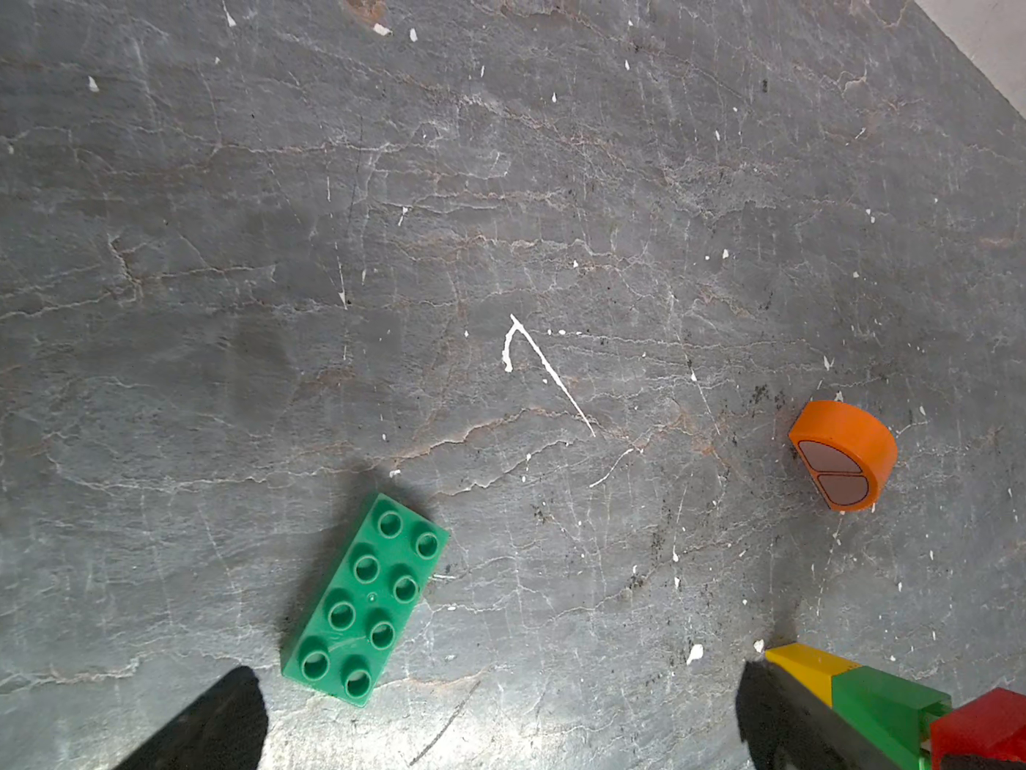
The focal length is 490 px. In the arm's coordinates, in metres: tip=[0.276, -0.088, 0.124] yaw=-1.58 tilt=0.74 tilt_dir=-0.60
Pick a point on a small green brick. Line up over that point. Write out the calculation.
Small green brick: pixel (363, 609)
Going straight down, the gripper lands at: (391, 602)
Error right in the picture ≈ -0.010 m
Error up in the picture ≈ -0.001 m
Picture right, in the arm's axes = (cos(yaw), sin(yaw)) = (cos(-1.58), sin(-1.58)) = (-0.009, -1.000)
Picture up, in the arm's axes = (-sin(yaw), cos(yaw)) = (1.000, -0.009)
Move = error right × picture right + error up × picture up = -0.010 × (-0.009, -1.000) + (-0.001) × (1.000, -0.009) = (-0.001, 0.010) m
New position = tip + move = (0.276, -0.088) + (-0.001, 0.010) = (0.275, -0.078) m
Length of the move = √((-0.001)² + 0.010²) = 0.010 m
Lined up to begin with (within 0.02 m)? 0.010 < 0.02, so yes
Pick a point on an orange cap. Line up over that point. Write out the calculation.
Orange cap: pixel (846, 447)
Going straight down, the gripper lands at: (391, 602)
Error right in the picture ≈ 0.264 m
Error up in the picture ≈ 0.058 m
Picture right, in the arm's axes = (cos(yaw), sin(yaw)) = (cos(-1.58), sin(-1.58)) = (-0.009, -1.000)
Picture up, in the arm's axes = (-sin(yaw), cos(yaw)) = (1.000, -0.009)
Move = error right × picture right + error up × picture up = 0.264 × (-0.009, -1.000) + 0.058 × (1.000, -0.009) = (0.056, -0.265) m
New position = tip + move = (0.276, -0.088) + (0.056, -0.265) = (0.332, -0.353) m
Length of the move = √(0.056² + (-0.265)²) = 0.271 m
Lined up to begin with (within 0.02 m)? 0.271 ≥ 0.02, so no
